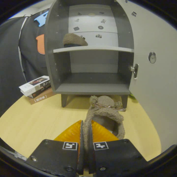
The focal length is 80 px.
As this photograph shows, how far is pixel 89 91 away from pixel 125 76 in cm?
23.0

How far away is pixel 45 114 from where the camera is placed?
13.95 inches

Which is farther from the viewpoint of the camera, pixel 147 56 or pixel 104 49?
pixel 104 49

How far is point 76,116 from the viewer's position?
354 millimetres

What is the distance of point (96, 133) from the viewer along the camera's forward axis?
9.7 cm

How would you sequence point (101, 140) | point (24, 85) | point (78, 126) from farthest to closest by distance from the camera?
1. point (24, 85)
2. point (78, 126)
3. point (101, 140)

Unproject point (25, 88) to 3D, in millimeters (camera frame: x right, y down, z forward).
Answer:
(-408, -8, 406)

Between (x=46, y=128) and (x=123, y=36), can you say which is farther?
(x=123, y=36)

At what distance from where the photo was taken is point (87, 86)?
0.362 meters

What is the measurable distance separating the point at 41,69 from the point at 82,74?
0.490 metres

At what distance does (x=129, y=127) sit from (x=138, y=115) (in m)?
0.106

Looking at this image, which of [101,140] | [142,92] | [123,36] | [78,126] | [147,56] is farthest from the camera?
[123,36]

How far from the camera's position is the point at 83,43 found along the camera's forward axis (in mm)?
361

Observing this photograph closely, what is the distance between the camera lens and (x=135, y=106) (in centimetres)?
40.1

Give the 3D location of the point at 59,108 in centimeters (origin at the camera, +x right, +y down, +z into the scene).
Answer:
(-15.7, 12.5, 40.7)

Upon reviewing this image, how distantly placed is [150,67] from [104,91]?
8.02 inches

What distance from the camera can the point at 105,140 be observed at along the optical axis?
79 millimetres

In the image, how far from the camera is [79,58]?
0.516 m

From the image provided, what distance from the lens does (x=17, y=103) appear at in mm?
417

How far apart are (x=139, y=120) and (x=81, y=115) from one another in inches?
11.31

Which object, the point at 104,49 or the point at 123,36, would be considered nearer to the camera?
the point at 104,49

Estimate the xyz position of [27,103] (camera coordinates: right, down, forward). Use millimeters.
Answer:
(-425, 112, 432)

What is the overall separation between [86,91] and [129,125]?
25.8 centimetres
